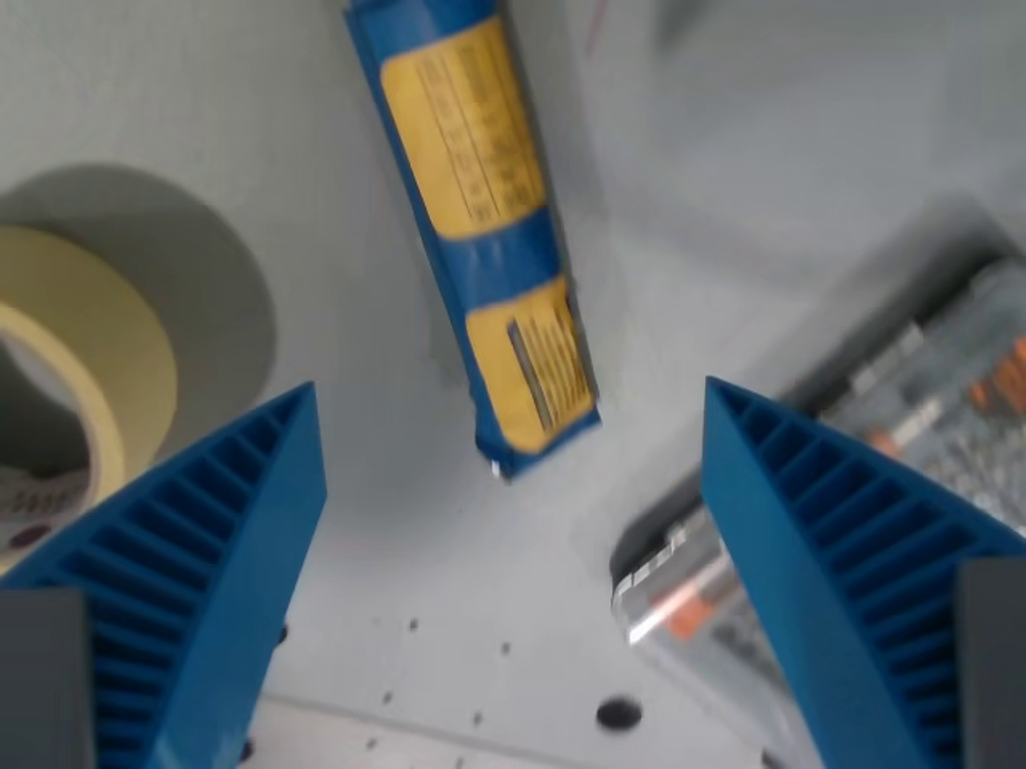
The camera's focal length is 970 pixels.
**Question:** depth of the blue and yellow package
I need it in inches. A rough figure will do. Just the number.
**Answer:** 10

